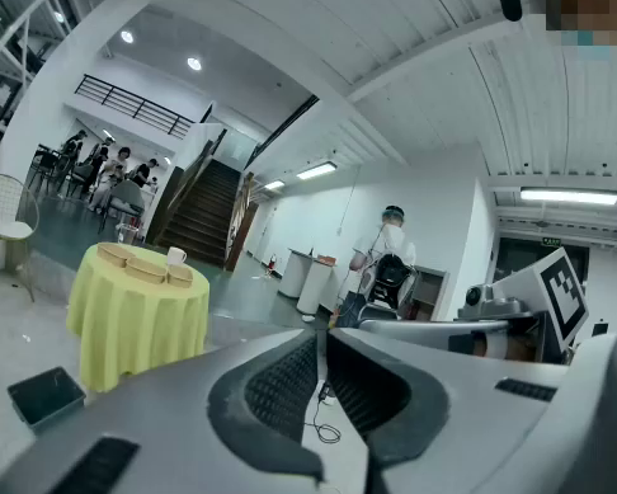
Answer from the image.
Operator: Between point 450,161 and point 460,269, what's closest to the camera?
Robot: point 460,269
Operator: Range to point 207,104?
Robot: 5.57 metres
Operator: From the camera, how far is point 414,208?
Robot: 2.06 metres
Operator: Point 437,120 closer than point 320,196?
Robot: yes
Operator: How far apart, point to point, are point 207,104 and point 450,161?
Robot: 7.82 metres
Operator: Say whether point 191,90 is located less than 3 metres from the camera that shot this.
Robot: no
